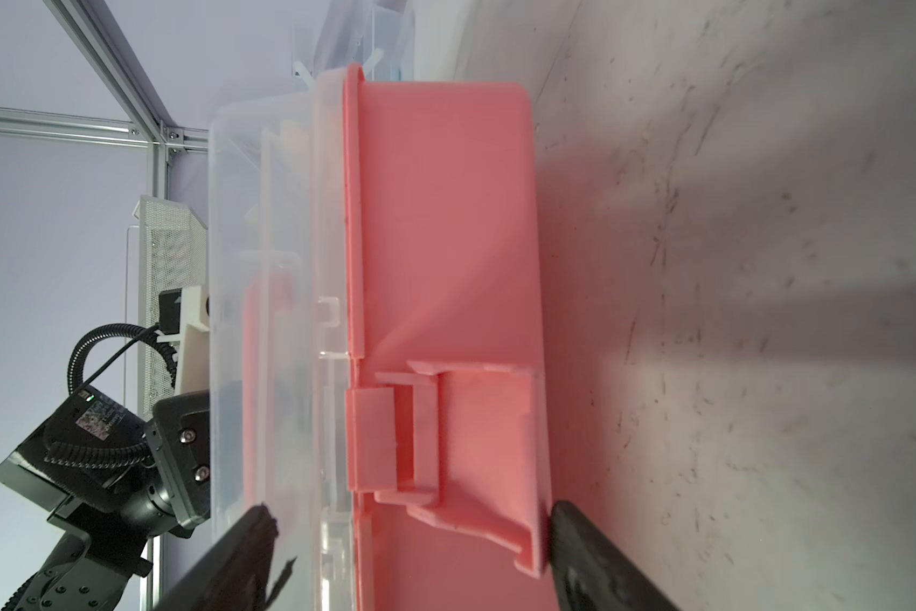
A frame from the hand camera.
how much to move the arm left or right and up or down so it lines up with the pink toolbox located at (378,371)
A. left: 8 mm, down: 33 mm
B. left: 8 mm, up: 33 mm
B. left: 8 mm, up: 33 mm
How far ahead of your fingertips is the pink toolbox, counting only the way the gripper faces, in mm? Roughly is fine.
18 mm
